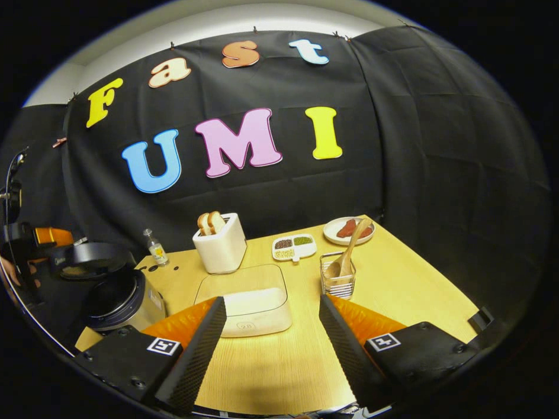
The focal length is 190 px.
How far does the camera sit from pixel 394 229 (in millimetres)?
984

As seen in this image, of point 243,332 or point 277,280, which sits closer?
point 243,332

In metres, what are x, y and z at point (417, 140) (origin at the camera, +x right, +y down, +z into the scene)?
(0.741, -0.423, 0.744)

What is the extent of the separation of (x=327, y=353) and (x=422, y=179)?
981 millimetres

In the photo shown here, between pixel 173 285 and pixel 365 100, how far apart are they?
56.69 inches

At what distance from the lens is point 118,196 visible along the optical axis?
2.320ft

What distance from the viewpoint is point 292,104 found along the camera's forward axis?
30.87 inches

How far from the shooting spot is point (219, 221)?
1.988 feet

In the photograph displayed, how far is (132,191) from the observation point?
73.2 cm

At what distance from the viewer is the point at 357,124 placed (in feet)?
2.933

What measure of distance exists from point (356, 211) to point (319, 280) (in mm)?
638

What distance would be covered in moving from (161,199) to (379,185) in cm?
116.5

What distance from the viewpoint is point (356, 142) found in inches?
35.81

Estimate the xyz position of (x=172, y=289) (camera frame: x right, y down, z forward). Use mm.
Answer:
(-361, 307, 510)

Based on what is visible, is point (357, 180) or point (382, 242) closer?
point (382, 242)

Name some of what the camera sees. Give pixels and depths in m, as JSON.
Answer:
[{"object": "rice container", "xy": [251, 308], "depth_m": 0.396}]

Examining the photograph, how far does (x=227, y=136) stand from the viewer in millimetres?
753

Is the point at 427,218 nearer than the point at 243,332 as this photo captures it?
No
